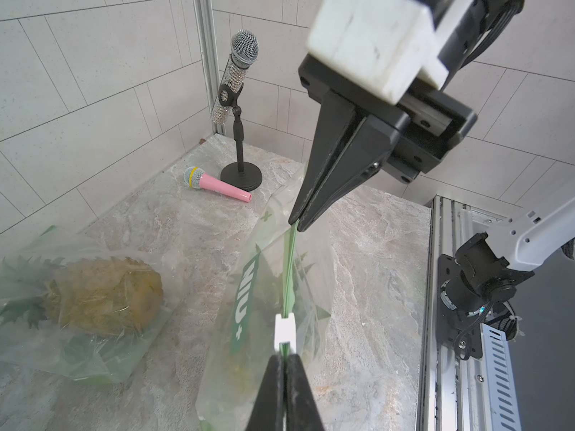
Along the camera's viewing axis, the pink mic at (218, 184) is 60.4cm out.
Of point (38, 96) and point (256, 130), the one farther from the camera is point (256, 130).
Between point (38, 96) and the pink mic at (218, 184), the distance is 33.1cm.
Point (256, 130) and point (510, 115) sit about 65.7cm from each other.
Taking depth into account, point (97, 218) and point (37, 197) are 12.4cm apart.
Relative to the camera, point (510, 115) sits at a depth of 53.0cm.
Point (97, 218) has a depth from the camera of 56.5cm.
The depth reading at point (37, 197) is 44.9cm.
